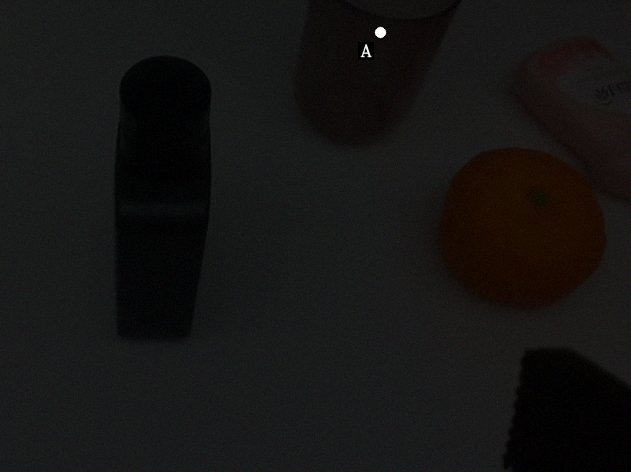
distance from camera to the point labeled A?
Roughly 38.7 centimeters.
